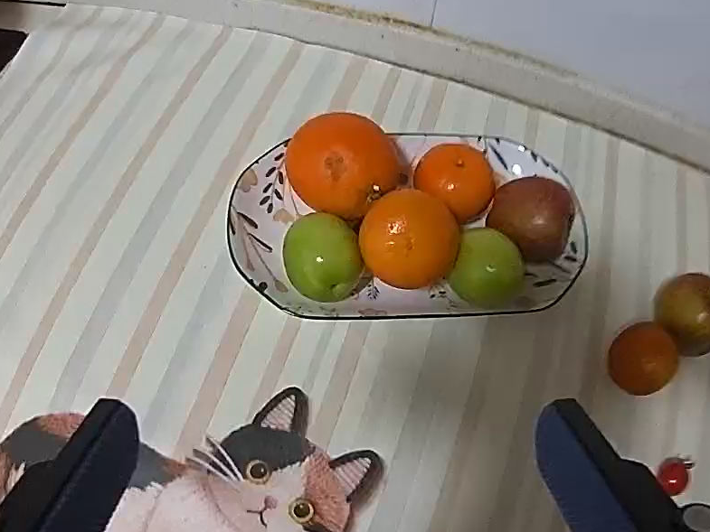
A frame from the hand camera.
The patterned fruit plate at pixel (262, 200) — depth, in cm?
42.4 cm
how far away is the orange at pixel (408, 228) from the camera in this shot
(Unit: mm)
342 mm
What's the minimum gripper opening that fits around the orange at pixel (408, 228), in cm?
6.4 cm
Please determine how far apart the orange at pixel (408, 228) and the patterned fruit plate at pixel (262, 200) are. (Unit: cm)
13.2 cm
